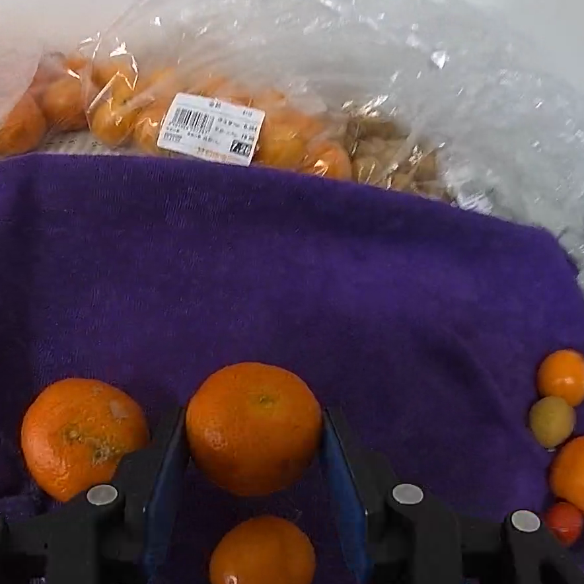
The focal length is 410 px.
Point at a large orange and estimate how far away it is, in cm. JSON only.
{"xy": [254, 421], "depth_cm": 10.1}
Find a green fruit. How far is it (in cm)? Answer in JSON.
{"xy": [551, 417], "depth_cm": 15.6}
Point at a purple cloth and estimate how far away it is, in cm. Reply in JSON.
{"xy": [144, 275], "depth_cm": 17.1}
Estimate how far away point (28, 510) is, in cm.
10.6
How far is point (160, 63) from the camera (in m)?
0.212
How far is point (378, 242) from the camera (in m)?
0.206
